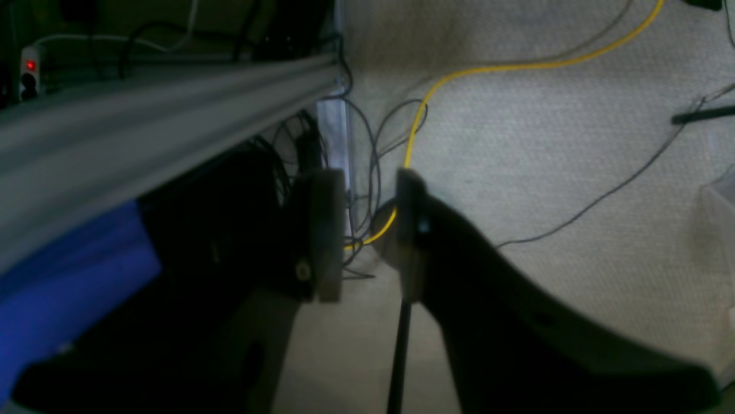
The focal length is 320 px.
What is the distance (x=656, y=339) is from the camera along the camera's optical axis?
2.078ft

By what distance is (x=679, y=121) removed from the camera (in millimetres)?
468

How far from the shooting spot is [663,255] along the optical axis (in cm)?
55.3

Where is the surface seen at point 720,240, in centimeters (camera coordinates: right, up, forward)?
(59.4, -5.6, 52.0)

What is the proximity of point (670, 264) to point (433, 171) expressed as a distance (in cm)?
45.6

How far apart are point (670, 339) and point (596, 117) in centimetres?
50.0

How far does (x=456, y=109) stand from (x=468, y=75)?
0.06 metres

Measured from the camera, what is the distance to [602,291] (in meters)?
0.61

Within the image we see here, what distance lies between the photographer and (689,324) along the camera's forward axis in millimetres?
602

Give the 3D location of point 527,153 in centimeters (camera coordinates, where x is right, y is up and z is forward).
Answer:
(27.1, 9.2, 53.4)

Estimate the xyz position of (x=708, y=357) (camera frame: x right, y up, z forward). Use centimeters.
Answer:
(69.2, -30.5, 62.5)

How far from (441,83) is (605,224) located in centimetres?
38.1

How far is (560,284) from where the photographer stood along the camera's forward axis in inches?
24.60

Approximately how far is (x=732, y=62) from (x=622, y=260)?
33.5 cm

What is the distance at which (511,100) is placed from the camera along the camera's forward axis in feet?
1.66

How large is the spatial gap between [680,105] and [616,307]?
1.271ft

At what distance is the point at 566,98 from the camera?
19.27 inches

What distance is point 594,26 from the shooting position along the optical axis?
0.45 meters
